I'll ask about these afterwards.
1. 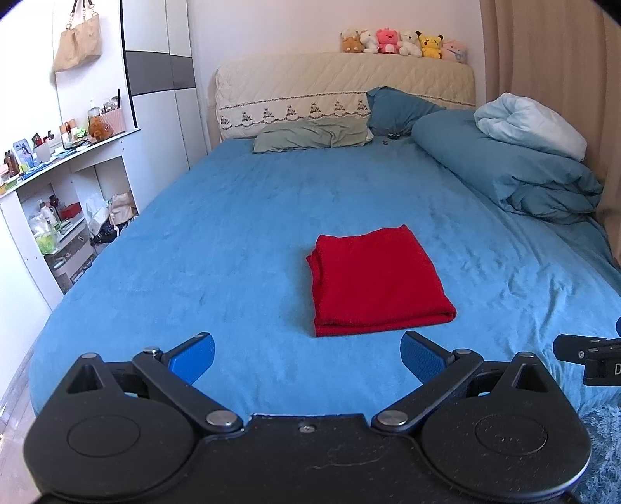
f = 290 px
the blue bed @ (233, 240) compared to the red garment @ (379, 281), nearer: the red garment
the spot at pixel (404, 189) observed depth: 88.9 cm
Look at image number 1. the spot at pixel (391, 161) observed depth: 113.9 cm
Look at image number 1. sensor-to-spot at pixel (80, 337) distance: 42.7 cm
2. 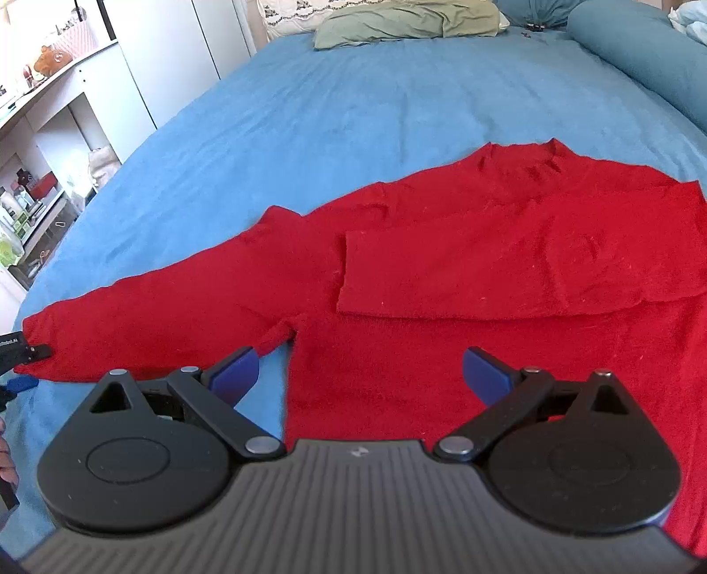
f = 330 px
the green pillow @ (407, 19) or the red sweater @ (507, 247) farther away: the green pillow
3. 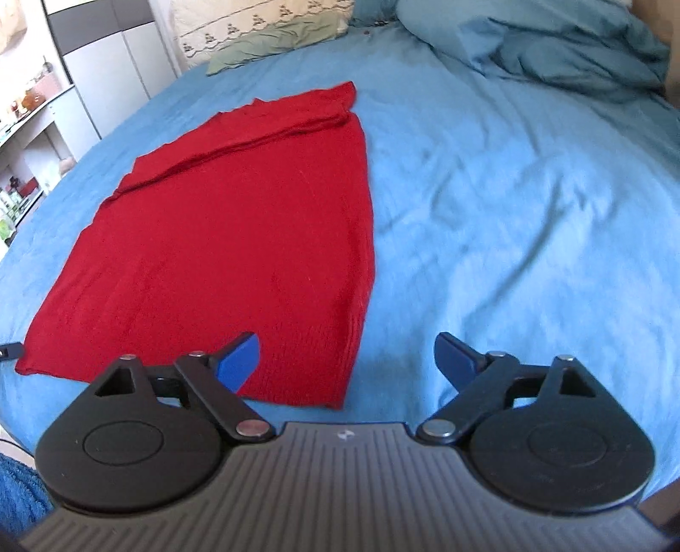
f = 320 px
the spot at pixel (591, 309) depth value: 14.7 cm
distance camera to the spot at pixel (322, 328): 17.7 cm
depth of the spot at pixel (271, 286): 20.7 cm
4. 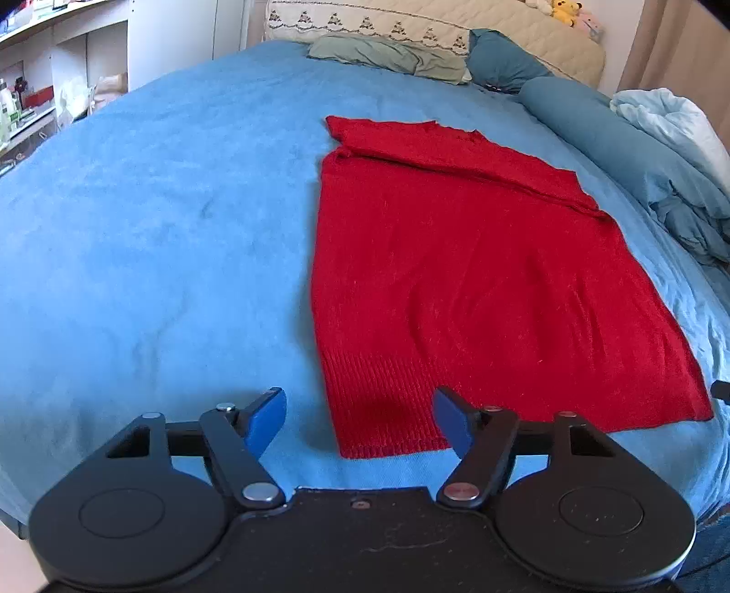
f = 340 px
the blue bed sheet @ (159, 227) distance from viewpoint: 23.6 cm
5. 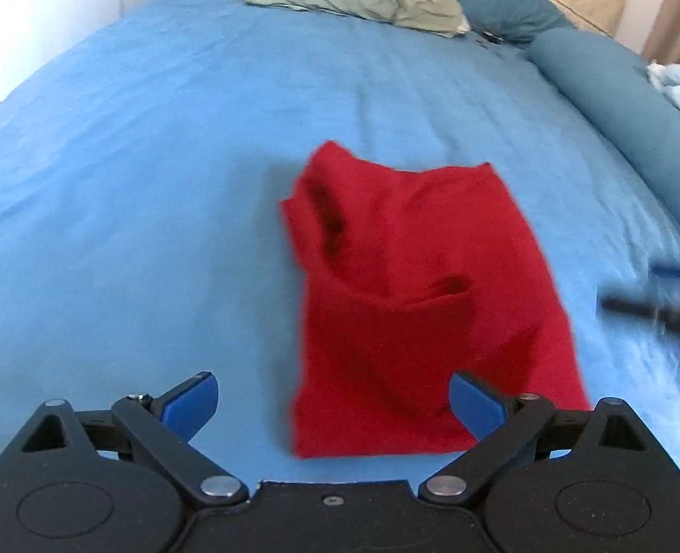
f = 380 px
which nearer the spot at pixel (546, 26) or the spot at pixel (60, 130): the spot at pixel (60, 130)
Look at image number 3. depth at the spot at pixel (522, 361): 14.1 cm
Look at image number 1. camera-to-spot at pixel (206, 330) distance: 44.8 cm
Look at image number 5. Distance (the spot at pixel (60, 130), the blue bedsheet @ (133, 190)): 18.7 cm
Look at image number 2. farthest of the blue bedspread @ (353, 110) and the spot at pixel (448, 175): the blue bedspread @ (353, 110)
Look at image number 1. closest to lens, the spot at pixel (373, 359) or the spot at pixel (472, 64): the spot at pixel (373, 359)
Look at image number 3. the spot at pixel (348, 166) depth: 29.3 cm
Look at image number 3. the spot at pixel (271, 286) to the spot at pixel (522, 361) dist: 16.0 cm
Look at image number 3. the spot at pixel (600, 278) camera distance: 15.8 cm
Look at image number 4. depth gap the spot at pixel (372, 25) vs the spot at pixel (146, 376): 101.5 cm
